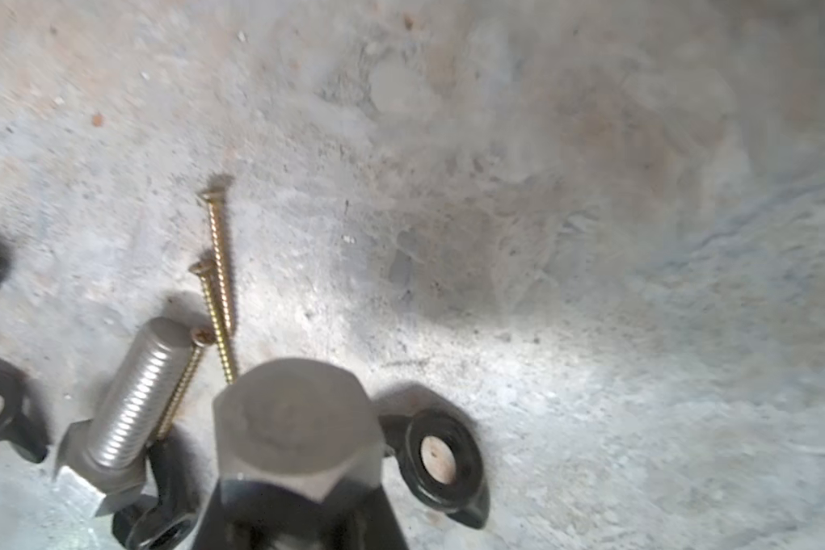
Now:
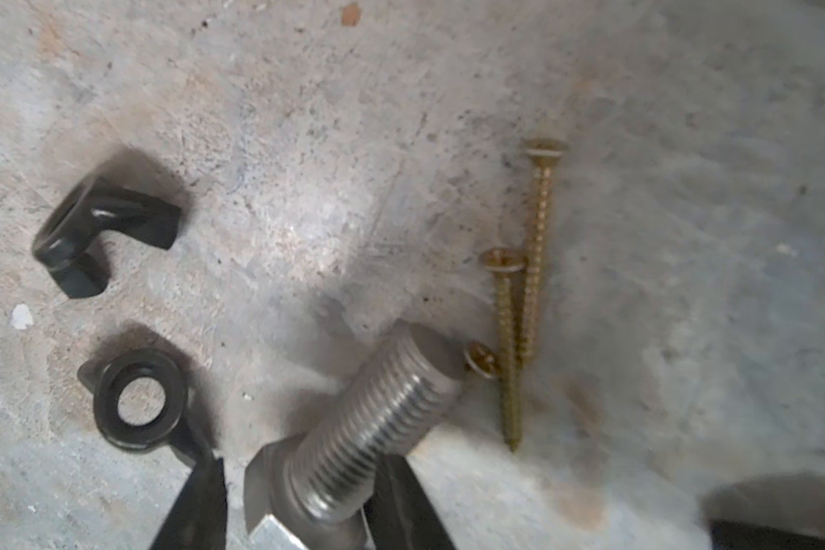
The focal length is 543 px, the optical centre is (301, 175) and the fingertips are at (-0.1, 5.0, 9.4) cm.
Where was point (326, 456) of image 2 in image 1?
[111, 419]
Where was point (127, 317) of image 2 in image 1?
out of view
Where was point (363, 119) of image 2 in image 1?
[114, 184]
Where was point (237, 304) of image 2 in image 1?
[52, 325]
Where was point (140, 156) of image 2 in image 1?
out of view
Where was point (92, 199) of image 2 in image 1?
out of view
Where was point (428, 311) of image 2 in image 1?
[173, 309]
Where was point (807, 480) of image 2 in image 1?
[397, 384]
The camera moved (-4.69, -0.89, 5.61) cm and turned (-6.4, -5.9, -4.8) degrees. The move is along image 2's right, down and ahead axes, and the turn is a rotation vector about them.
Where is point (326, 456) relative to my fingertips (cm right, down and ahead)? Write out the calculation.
In image 1: (111, 419)
Lens distortion: small
Corrected for the turn = (111, 419) rotated by (6.4, 5.9, 4.8) degrees = (162, 330)
Disparity in x = 162 - 326 = -164 px
Pixels from centre = 162 - 301 = -139 px
Depth = (focal length * move right - pixels from centre * move ahead) / disparity = (543 * (-4.69) - (-139) * 5.61) / (-164) = (-2546.67 - (-779.79)) / (-164) = -1766.88 / (-164) = 10.8 cm
Right of the camera ~ 0.5 cm
Down from the camera ~ 5.2 cm
From the fingertips = (right, down, depth) - fingertips = (0.5, 5.2, 10.8) - (-0.1, 5.0, 9.4) = (0.6, 0.2, 1.4) cm
If I closed now, would that point be between the fingertips? maybe
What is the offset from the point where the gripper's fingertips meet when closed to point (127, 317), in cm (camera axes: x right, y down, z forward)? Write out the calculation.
In image 1: out of view, so can't triangulate
Estimated depth ~ 13.4 cm
Right of the camera ~ -4.3 cm
Down from the camera ~ 3.3 cm
From the fingertips = (right, down, depth) - fingertips = (-4.3, 3.3, 13.4) - (-0.1, 5.0, 9.4) = (-4.2, -1.7, 4.0) cm
If I closed now, would that point be between the fingertips? no
